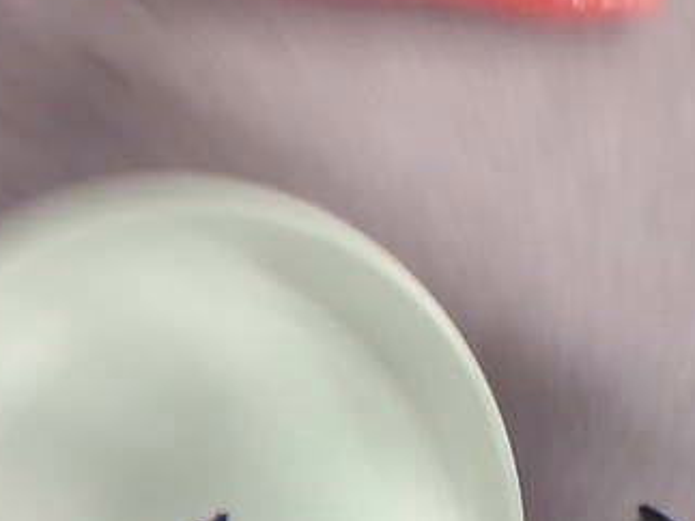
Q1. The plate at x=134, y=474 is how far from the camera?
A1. About 28.9 cm

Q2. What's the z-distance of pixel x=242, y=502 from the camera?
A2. About 27.9 cm

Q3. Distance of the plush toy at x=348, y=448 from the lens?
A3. No plush toy in view, so I can't say.

